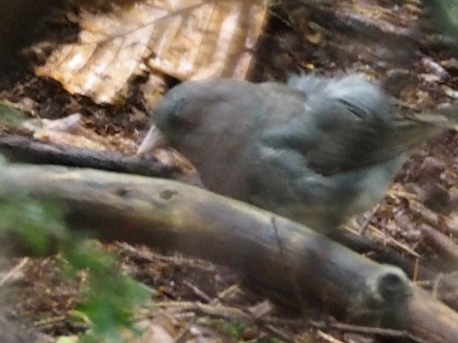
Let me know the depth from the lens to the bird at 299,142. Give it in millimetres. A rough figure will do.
728 mm.
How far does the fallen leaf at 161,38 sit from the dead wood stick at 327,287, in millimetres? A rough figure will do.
293 mm.
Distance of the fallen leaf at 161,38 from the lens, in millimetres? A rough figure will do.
849 mm.
